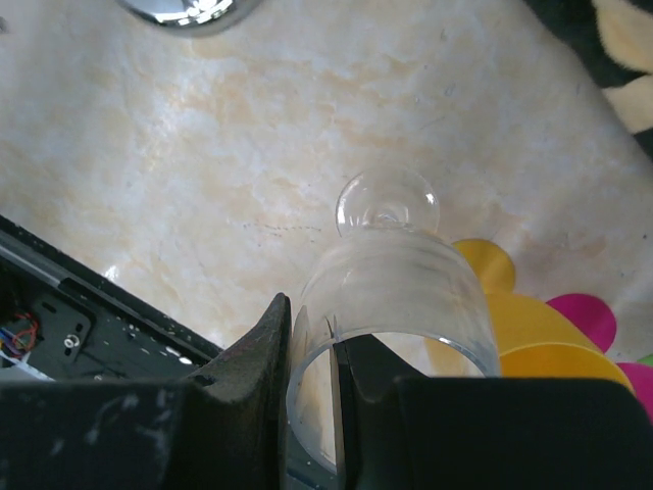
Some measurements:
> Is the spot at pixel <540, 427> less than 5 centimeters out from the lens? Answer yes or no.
yes
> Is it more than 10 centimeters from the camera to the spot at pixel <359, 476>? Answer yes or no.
no
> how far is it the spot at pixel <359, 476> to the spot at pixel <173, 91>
roughly 33.2 centimeters
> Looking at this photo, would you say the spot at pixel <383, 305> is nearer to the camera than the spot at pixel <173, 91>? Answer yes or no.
yes
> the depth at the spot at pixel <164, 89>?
roughly 32.4 centimeters
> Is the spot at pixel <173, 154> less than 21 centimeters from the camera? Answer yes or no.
no
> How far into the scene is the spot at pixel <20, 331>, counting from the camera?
roughly 41.0 centimeters
